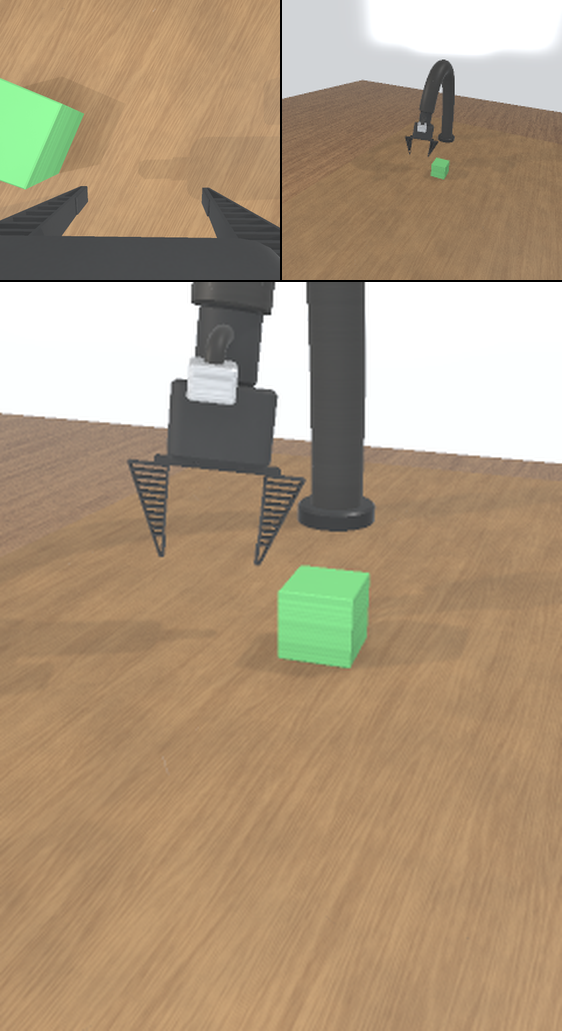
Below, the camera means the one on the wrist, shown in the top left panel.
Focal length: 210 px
How far does the camera sit from the block located at (5, 130)? (Unit: inches) Just the number. 5.2
I need the actual distance from the block located at (5, 130) to the point at (125, 108), not the on-screen one. (Unit: inches) Just the number. 3.6
What's the z-distance of the point at (125, 108) from the camera? (Unit: inches) Just the number. 7.5
What depth does the camera see the point at (268, 64) at? (Unit: inches) Just the number. 7.6
is the point at (140, 15) behind the point at (65, 117) depth-wise Yes
depth from camera for the point at (110, 202)
(Unit: inches) Just the number. 7.5
Let me know the depth of the point at (215, 146). (Unit: inches) Just the number. 7.6
Does the gap between the lens and the point at (79, 99) exceed 20 inches? No
